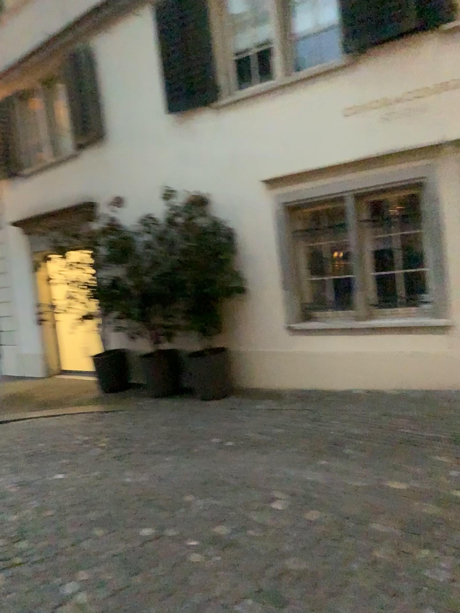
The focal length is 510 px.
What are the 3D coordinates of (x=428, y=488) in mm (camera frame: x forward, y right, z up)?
(2979, 1172, -1107)

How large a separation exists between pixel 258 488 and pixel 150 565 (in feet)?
3.08

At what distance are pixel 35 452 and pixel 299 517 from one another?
110 inches

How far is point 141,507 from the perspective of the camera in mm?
3203

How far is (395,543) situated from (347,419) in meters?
2.05

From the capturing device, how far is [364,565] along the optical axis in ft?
7.58

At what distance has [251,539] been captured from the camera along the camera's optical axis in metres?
2.66

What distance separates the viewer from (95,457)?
14.0ft

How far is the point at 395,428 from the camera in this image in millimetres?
4070

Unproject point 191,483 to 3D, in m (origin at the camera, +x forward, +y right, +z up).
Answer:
(3.46, -0.25, -1.25)

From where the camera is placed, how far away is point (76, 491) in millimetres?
3617

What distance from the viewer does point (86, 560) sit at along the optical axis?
265cm

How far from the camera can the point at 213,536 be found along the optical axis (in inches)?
108

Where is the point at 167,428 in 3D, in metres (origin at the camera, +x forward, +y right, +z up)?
(4.82, -0.58, -1.22)

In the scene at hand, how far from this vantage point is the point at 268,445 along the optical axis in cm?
403
